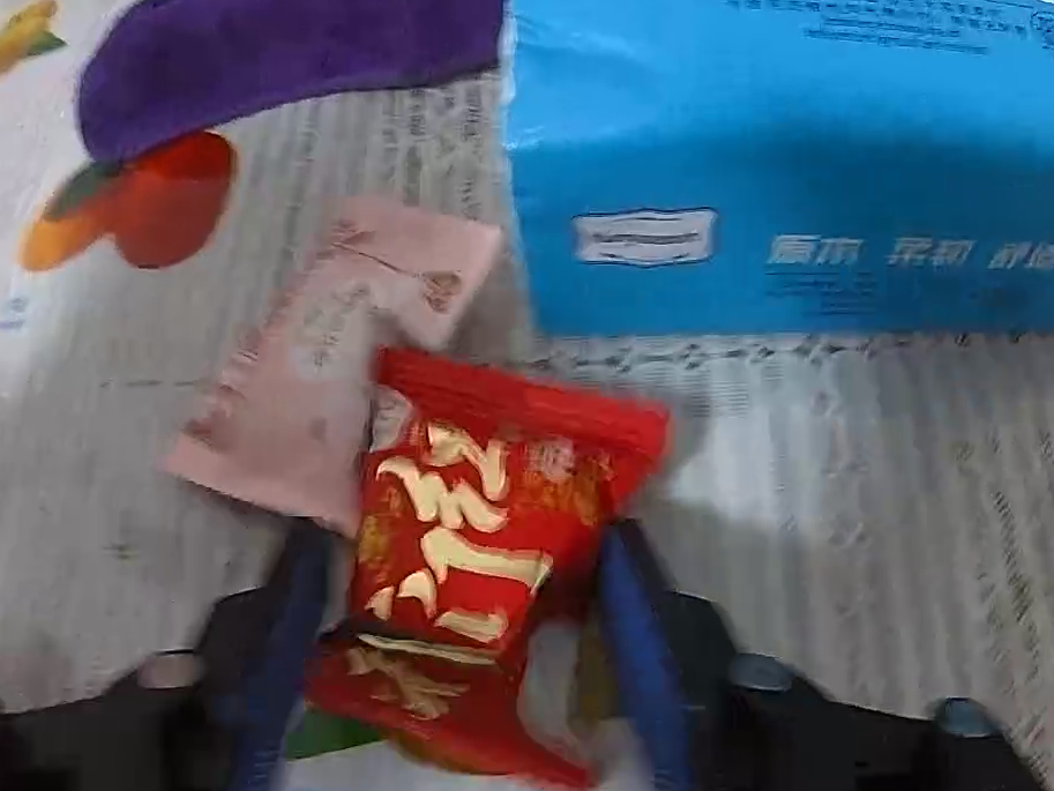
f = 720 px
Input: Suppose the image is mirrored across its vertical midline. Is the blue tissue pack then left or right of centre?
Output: left
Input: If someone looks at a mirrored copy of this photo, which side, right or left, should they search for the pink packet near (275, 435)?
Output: right
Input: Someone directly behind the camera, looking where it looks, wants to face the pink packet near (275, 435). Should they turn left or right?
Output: left
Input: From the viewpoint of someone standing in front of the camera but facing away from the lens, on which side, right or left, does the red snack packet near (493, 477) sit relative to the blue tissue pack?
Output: left
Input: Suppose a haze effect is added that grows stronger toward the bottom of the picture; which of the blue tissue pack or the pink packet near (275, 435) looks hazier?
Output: the pink packet
